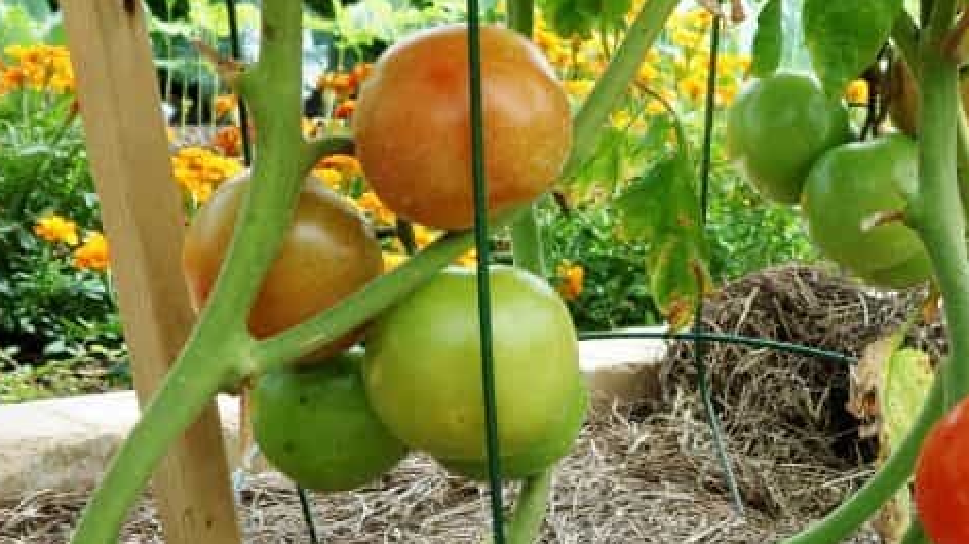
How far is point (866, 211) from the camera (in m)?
1.01
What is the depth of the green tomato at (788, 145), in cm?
106.6
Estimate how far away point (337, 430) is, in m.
0.87
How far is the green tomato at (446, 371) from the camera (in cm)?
82.3
